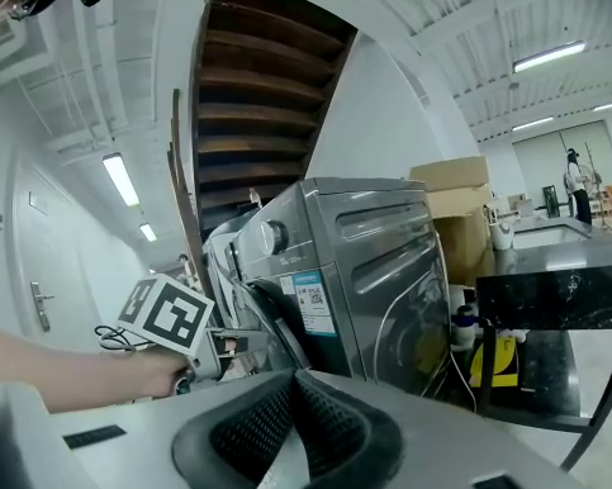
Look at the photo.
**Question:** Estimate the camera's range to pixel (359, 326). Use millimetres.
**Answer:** 307 millimetres

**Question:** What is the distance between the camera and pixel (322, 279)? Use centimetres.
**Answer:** 28.6 centimetres

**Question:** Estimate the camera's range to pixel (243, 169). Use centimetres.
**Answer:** 191.8 centimetres

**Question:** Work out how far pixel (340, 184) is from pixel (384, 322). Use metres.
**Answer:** 0.279 metres

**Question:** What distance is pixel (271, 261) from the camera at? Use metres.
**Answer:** 0.384 metres

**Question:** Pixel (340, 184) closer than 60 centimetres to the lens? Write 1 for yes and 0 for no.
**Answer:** 1

